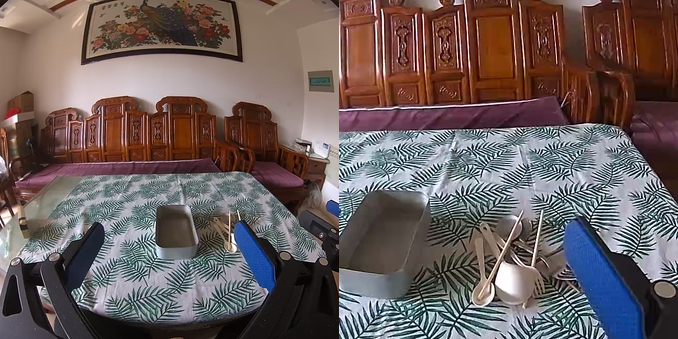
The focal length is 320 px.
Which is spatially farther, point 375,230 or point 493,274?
point 375,230

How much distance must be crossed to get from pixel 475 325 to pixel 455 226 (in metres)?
0.216

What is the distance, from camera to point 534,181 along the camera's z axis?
711 millimetres

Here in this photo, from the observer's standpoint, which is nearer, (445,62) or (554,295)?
(554,295)

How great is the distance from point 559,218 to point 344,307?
396 mm

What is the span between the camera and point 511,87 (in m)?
1.550

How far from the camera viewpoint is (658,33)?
4.786 ft

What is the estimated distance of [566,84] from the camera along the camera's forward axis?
1.494m

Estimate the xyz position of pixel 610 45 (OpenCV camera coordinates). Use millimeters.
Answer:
(541, -599, 1492)

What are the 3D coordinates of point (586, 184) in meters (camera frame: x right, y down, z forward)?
(0.173, 0.034, 0.698)

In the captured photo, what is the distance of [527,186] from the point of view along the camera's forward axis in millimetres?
692

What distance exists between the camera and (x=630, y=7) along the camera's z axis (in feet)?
4.680

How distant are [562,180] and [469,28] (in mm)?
1085

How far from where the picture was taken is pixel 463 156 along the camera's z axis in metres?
0.811

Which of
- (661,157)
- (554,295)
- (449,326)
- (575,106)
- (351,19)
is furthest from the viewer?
(351,19)

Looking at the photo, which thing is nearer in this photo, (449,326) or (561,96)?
(449,326)

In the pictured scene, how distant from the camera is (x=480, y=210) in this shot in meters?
0.615

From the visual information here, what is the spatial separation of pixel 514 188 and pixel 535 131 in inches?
12.01

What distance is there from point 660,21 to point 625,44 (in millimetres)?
253

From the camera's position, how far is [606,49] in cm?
149.8

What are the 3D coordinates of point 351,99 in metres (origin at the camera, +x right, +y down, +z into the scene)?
(-0.839, -0.373, 1.562)

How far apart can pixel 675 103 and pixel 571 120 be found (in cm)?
61.7

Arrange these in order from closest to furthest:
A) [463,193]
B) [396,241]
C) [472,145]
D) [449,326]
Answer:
[449,326] → [396,241] → [463,193] → [472,145]
